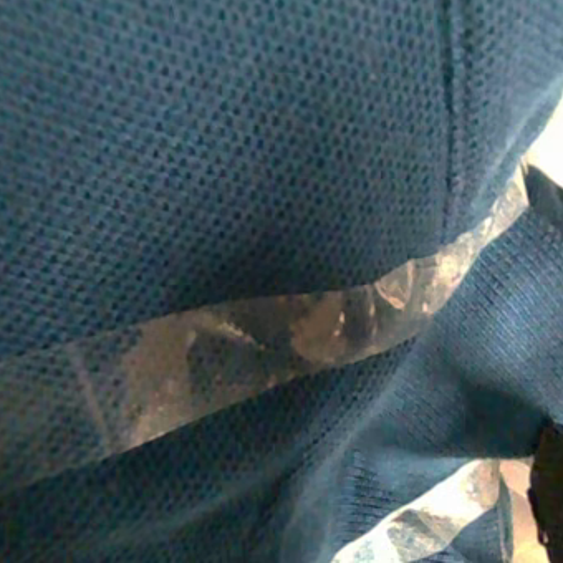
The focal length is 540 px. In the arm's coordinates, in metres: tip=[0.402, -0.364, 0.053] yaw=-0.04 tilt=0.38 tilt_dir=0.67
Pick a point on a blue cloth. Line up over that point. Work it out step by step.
Blue cloth: at (70, 151)
Spot straight below the gripper: (271, 456)
Offset right in the picture ≈ -0.028 m
Offset up in the picture ≈ 0.053 m
Picture right, in the arm's axes = (cos(yaw), sin(yaw)) = (cos(-0.04), sin(-0.04)) = (0.999, -0.040)
Picture up, in the arm's axes = (-sin(yaw), cos(yaw)) = (0.040, 0.999)
Move = offset right · picture right + offset up · picture up = -0.028 · (0.999, -0.040) + 0.053 · (0.040, 0.999) = (-0.026, 0.054) m
Goal = tip + move = (0.402, -0.364) + (-0.026, 0.054) = (0.376, -0.310) m
Length of the move = √((-0.026)² + 0.054²) = 0.060 m
Lined up before moving (within 0.02 m)? 0.060 ≥ 0.02, so no
